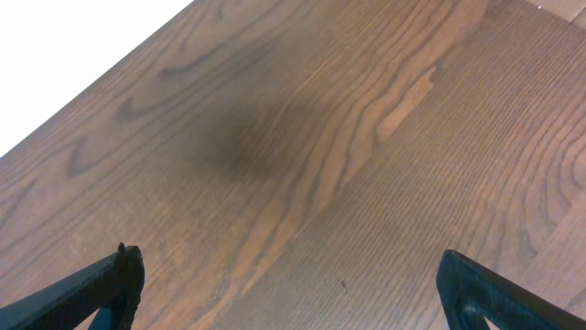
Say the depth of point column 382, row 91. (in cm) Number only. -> 35.8
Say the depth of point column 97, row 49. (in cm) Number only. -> 37.2
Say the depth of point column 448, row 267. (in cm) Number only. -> 9.0
